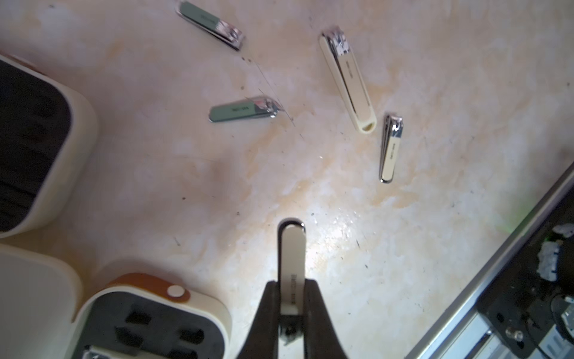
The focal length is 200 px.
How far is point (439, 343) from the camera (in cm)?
19.2
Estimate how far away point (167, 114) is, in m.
0.16
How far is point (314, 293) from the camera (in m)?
0.08
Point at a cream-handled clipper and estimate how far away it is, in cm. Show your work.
Position in the image: (335, 48)
Edge pixels: (337, 85), (361, 75)
Span in the image = sqrt((361 - 337)^2 + (85 - 75)^2) = 26 px
Physical span: about 2.2 cm
Depth = focal length * physical span / span in the image = 200 * 2.2 / 26 = 16.9 cm
